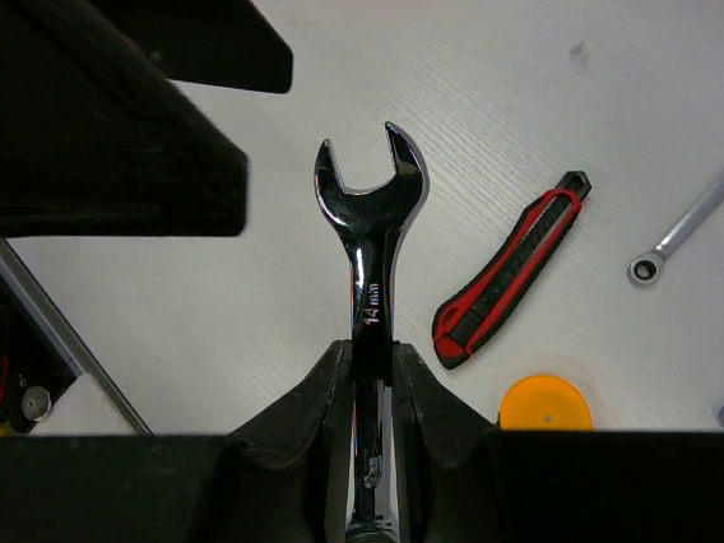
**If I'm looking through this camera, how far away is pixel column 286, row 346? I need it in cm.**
38.5

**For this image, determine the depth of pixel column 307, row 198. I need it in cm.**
40.0

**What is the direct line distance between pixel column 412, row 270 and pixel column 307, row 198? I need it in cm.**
10.3

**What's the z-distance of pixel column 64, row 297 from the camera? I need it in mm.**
447

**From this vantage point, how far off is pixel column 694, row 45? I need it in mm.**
343

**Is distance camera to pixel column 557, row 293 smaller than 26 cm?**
no

